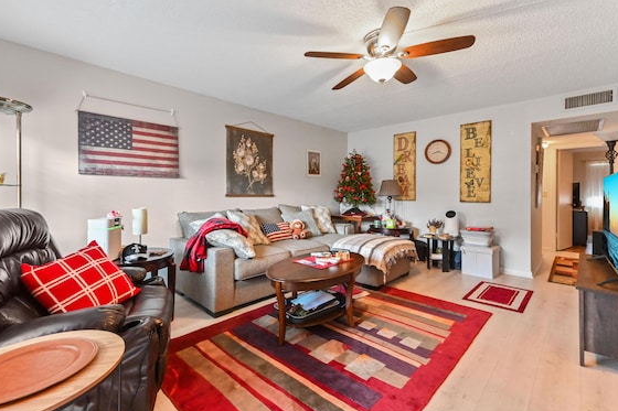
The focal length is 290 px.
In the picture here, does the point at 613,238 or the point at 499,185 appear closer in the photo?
the point at 613,238

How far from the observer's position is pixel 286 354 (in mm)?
2072

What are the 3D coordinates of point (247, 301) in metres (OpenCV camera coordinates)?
(-0.62, 0.95, 2.90)

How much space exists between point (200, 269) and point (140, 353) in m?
1.49

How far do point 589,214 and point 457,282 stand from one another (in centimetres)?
564

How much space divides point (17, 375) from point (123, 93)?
298 centimetres

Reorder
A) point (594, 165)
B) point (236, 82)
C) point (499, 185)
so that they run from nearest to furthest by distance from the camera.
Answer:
point (236, 82) → point (499, 185) → point (594, 165)

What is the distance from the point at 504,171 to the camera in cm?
412

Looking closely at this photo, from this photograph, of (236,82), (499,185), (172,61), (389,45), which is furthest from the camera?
(499,185)

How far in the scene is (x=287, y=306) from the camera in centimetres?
247

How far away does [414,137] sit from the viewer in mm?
4986

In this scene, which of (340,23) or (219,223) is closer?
(340,23)

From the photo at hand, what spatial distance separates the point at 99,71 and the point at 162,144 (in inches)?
35.4

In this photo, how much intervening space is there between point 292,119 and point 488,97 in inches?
110

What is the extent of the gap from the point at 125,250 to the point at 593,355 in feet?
12.0

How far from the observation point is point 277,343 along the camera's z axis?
7.25 feet

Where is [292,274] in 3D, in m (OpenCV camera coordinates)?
(-0.13, 0.53, 2.25)

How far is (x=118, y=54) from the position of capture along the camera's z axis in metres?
2.59

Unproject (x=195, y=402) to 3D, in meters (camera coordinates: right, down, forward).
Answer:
(-0.62, 1.08, 1.61)

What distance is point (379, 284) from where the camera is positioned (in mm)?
3374

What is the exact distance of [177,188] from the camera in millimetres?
3460

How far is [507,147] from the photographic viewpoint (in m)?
4.08

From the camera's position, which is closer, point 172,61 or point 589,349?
point 589,349
